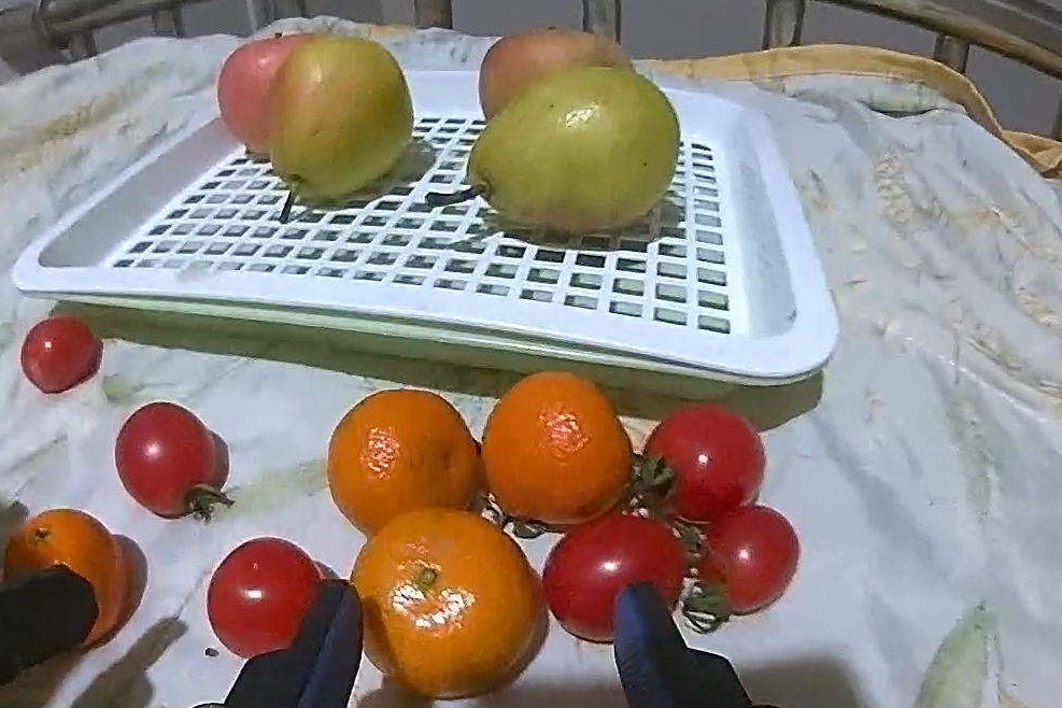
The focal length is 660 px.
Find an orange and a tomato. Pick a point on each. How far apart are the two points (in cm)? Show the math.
Orange: at (452, 603), depth ≈ 12.8 cm
Tomato: at (260, 593), depth ≈ 13.7 cm
Gap in the image plane ≈ 4.3 cm
Depth gap = 13.7 − 12.8 = 0.9 cm
Distance = √(gap in the image plane² + depth gap²) = √(4.3² + 0.9²) = 4.4 cm
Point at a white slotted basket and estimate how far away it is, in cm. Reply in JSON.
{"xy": [714, 292], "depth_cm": 23.1}
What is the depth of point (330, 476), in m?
0.17
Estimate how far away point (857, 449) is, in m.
0.18
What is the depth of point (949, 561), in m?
0.15
